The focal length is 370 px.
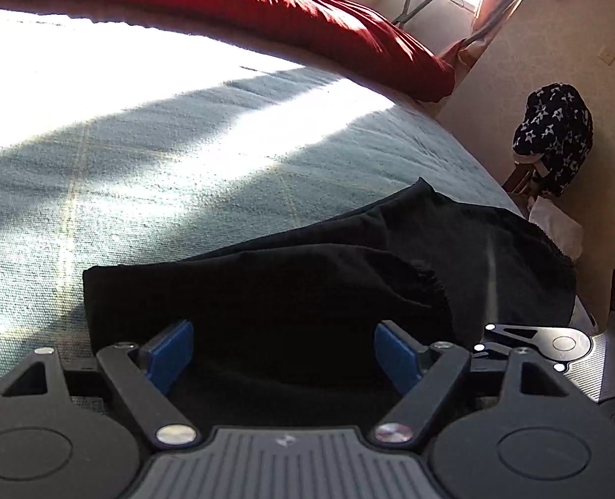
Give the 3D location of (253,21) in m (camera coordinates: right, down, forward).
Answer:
(-0.098, -0.436, 0.605)

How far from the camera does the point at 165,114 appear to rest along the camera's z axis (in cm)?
29.4

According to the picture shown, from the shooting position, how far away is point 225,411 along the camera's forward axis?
146mm

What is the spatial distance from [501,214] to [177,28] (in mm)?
591

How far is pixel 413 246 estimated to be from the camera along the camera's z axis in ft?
1.09

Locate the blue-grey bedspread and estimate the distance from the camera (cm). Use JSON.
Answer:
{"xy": [90, 181], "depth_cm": 19.9}

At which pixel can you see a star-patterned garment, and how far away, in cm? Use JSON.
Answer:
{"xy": [553, 127], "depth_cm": 110.6}

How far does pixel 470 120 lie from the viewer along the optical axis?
72.35 inches

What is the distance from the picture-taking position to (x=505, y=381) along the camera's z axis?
73 mm

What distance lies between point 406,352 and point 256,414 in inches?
3.11

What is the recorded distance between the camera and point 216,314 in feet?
0.56

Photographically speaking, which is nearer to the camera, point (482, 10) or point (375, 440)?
point (375, 440)

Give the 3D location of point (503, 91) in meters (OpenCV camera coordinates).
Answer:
(1.064, -0.835, 1.652)

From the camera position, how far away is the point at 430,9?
2058 mm

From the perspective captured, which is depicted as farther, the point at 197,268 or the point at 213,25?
the point at 213,25

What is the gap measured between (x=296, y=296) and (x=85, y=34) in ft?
1.39

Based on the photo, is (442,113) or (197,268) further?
(442,113)

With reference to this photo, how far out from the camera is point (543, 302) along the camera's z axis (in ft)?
1.43

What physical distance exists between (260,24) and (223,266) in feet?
2.06
